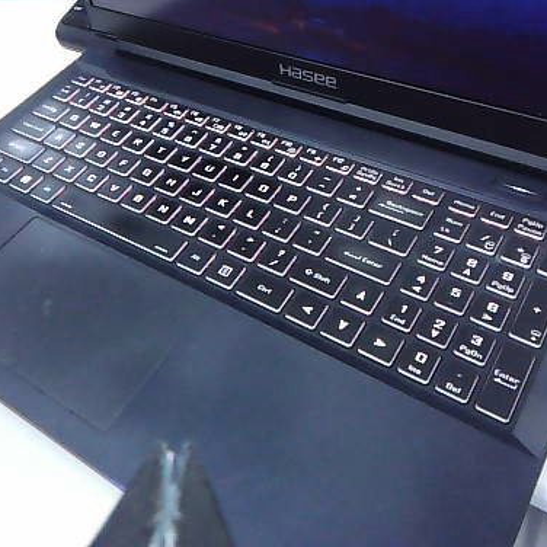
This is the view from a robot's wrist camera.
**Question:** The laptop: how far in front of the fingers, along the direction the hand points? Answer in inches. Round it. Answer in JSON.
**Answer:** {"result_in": 8}

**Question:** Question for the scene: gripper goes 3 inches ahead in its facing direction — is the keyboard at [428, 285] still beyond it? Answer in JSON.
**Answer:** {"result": true}

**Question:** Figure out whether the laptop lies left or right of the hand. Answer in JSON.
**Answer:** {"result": "right"}

